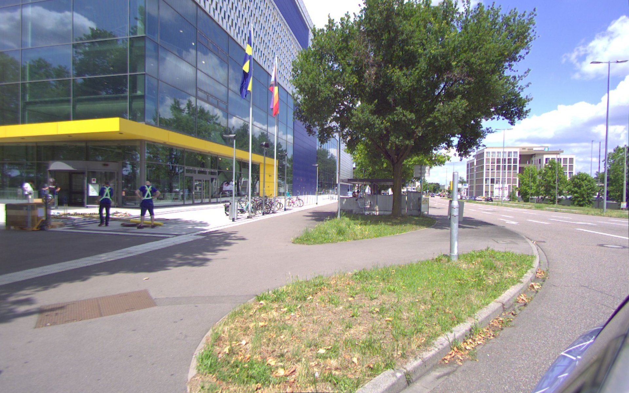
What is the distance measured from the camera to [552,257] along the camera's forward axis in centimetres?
814

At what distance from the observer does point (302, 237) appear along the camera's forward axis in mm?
10673

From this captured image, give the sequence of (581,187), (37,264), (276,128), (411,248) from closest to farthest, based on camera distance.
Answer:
(37,264) < (411,248) < (276,128) < (581,187)

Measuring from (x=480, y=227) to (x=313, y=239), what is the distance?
27.0ft

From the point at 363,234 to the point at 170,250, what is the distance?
6.18 metres

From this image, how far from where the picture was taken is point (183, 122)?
44297 millimetres

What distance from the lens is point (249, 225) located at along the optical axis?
1444 cm

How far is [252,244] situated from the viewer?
9.62 meters

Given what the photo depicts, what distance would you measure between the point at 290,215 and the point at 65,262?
13.1 metres

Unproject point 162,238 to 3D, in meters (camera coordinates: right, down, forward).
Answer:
(-4.78, 1.42, 10.52)

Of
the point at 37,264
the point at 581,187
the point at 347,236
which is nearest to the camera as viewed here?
the point at 37,264

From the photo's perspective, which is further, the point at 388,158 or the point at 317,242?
the point at 388,158

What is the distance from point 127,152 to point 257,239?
45178 millimetres

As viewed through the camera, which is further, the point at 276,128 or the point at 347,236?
the point at 276,128

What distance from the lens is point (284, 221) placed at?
54.8ft

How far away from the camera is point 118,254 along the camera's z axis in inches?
314

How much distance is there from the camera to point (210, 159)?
54673 millimetres

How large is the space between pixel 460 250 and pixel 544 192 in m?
86.1

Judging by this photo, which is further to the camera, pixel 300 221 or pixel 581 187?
pixel 581 187

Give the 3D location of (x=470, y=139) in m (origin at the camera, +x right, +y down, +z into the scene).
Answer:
(8.79, -2.79, 17.81)

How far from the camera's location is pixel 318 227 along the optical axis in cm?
1289

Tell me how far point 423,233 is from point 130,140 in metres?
19.3

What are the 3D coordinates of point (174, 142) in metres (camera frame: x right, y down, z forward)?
(-9.51, -3.40, 22.74)
